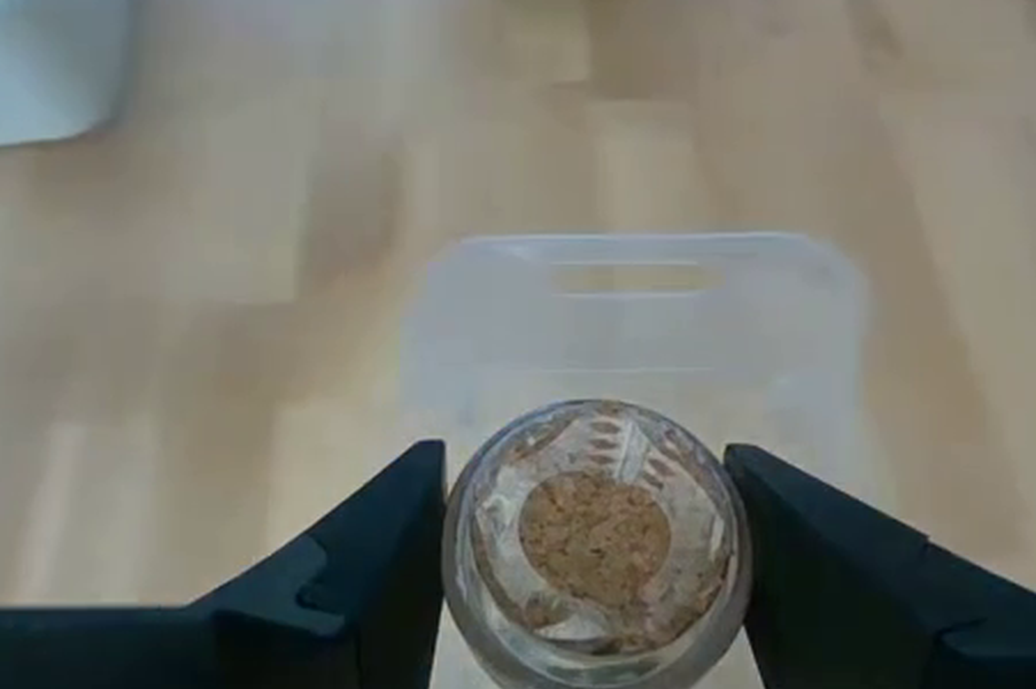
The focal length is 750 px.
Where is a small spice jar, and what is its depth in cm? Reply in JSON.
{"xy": [596, 552], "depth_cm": 8.7}
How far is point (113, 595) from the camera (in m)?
0.272
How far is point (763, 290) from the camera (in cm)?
31.9
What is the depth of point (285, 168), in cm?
35.8
